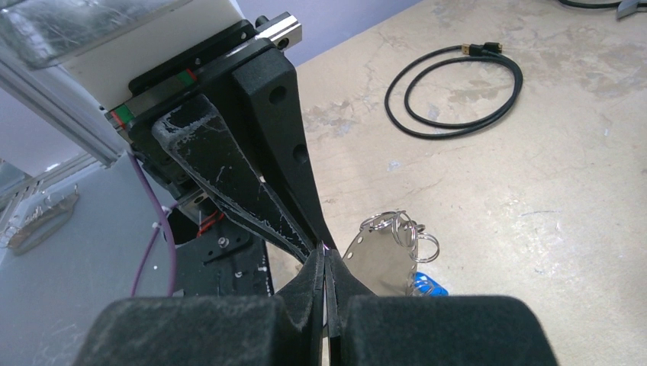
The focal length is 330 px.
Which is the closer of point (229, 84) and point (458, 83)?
point (229, 84)

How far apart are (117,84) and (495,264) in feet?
0.986

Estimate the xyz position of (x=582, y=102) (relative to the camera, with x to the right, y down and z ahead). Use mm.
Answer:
(274, -92, 354)

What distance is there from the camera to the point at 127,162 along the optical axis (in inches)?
25.04

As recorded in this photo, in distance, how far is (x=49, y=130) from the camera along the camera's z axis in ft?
2.491

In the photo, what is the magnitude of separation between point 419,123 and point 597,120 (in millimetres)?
183

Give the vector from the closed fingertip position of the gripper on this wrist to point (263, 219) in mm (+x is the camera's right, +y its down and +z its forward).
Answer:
(-28, -12, 3)

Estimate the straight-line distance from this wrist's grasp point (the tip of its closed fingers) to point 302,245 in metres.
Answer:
0.023

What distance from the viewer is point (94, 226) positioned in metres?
0.549

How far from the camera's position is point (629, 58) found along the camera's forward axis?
14.40 inches

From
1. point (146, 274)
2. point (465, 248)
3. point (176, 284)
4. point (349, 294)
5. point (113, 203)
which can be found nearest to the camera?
point (349, 294)

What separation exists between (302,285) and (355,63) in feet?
1.733

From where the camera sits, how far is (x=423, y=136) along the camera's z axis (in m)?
0.405

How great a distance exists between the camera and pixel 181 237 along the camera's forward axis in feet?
1.482

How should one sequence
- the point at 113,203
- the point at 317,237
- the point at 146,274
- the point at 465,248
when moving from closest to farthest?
the point at 317,237 → the point at 465,248 → the point at 146,274 → the point at 113,203

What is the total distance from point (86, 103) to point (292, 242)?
64.5cm

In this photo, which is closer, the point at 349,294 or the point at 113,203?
the point at 349,294

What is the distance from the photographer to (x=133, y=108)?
11.1cm

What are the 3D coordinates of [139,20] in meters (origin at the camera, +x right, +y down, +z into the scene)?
(-0.055, -0.048, 0.094)

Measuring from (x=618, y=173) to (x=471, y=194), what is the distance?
0.412ft

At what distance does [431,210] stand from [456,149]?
8.6cm

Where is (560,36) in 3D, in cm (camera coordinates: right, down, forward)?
(29.9, -19.5, 42.4)

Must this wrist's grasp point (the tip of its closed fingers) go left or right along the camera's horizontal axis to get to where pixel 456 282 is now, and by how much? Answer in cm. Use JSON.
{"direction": "right", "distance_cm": 11.5}

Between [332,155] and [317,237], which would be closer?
[317,237]

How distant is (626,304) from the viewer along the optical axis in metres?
0.240

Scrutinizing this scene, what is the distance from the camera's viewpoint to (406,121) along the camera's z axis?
43.5 centimetres

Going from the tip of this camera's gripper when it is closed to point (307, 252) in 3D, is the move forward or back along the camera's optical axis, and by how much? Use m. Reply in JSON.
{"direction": "forward", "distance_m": 0.022}
